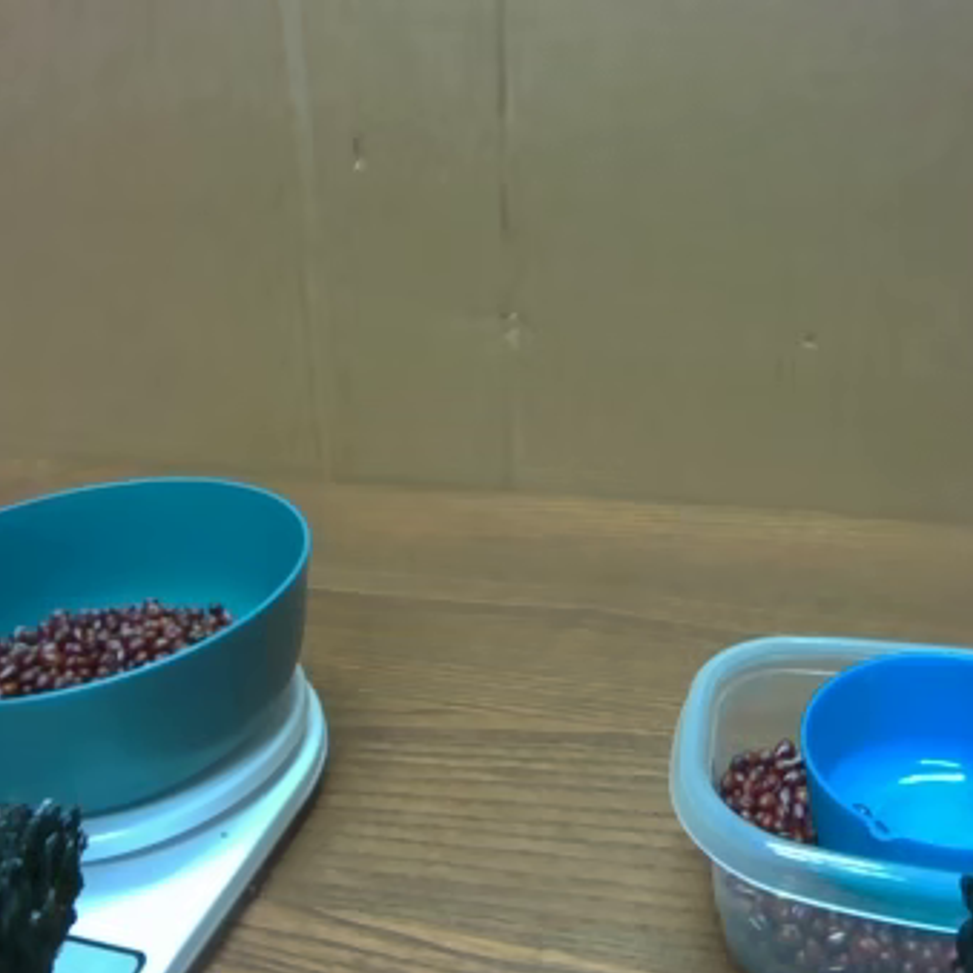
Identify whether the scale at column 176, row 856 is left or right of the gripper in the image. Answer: left
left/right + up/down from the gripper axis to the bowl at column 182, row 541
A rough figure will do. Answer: 16 centimetres to the left, 11 centimetres down
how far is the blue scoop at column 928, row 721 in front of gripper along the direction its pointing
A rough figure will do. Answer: about 20 centimetres
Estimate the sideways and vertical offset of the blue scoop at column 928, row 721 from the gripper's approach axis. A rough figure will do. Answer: 14 centimetres to the right, 13 centimetres down
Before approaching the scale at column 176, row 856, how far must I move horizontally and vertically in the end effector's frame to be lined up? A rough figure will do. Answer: 12 centimetres to the left, 17 centimetres down
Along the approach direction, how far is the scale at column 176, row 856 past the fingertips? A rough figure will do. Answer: about 17 centimetres
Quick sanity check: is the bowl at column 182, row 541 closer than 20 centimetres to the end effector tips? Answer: no
